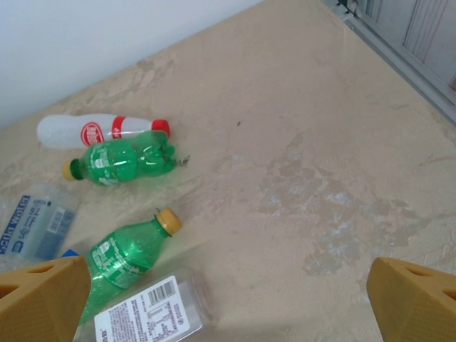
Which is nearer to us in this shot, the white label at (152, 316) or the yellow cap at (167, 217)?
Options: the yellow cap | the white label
the white label
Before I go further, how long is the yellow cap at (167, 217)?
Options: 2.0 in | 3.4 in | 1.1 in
1.1 in
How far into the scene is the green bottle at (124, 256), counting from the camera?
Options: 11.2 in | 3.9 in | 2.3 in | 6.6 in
11.2 in
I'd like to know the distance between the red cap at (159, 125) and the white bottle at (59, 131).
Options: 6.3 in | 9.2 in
6.3 in
